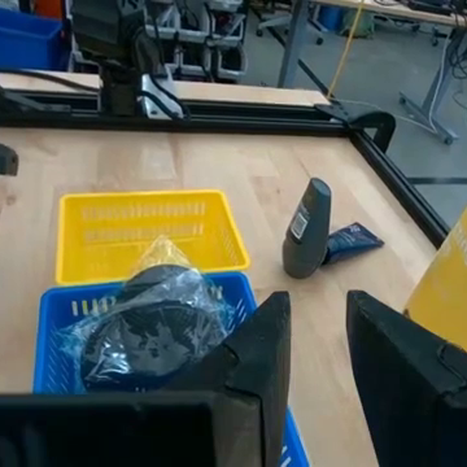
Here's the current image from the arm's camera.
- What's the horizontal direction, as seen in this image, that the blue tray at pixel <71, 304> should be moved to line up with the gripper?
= right
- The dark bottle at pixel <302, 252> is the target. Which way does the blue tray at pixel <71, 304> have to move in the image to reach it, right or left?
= right
